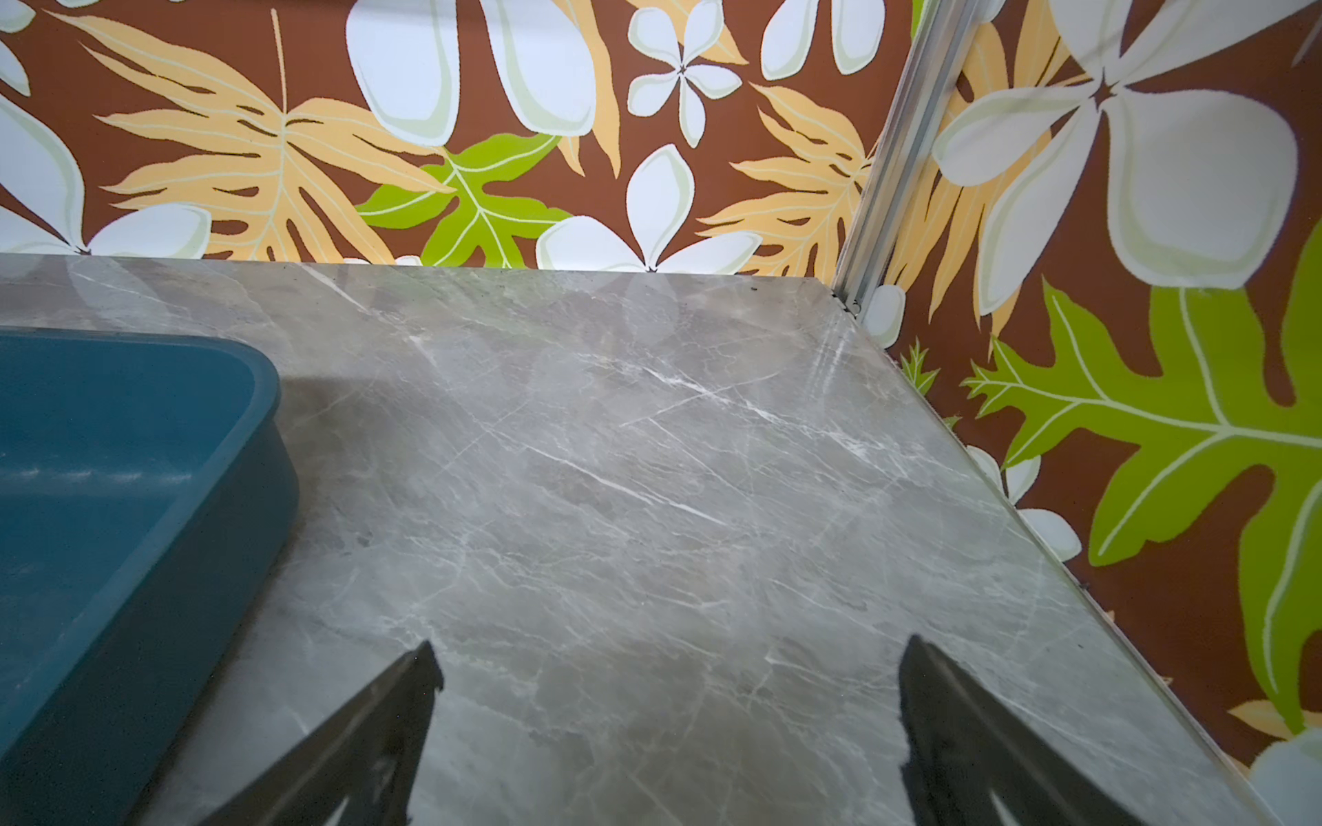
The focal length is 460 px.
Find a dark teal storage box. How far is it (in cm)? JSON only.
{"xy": [149, 486], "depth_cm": 21.8}
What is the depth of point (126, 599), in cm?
12.1
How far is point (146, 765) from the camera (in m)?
0.140
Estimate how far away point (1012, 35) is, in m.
0.343
